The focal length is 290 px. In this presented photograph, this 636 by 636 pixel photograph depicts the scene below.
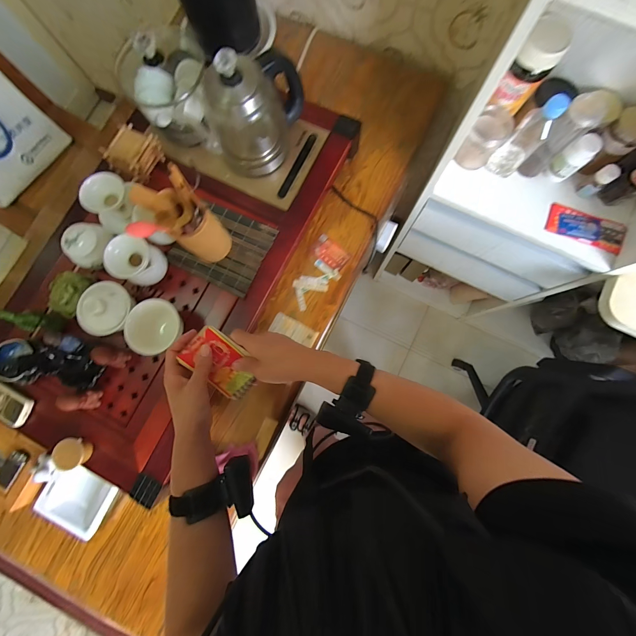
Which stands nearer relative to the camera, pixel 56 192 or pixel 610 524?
pixel 610 524

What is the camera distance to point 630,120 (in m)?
0.552

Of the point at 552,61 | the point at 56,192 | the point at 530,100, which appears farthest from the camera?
the point at 56,192

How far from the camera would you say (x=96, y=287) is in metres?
0.505

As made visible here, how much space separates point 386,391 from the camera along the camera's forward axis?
1.093 ft

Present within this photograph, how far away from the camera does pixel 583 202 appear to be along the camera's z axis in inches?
26.13

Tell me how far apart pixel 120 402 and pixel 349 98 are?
34.08 inches

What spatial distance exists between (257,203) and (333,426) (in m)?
0.458

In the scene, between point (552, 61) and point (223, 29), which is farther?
point (223, 29)

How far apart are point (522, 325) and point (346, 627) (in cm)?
139.9

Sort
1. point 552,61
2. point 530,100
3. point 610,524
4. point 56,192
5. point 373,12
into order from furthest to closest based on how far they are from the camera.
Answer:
point 56,192 > point 373,12 > point 530,100 > point 552,61 > point 610,524

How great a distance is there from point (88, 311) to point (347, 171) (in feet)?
1.976

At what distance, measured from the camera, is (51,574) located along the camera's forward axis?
22.39 inches

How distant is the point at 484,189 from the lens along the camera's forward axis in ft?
2.458

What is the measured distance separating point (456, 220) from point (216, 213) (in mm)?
577

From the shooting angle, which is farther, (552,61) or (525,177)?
(525,177)

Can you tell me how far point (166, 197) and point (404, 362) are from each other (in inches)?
46.74

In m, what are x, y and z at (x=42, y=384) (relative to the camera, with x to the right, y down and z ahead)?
(-0.520, 0.126, 0.545)

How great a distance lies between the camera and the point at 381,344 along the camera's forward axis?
140.0cm

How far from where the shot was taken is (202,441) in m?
0.388

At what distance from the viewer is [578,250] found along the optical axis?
660 millimetres

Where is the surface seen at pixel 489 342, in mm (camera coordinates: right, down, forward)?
(765, 107, 1290)

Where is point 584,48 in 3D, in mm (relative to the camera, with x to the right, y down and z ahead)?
(495, -501, 536)
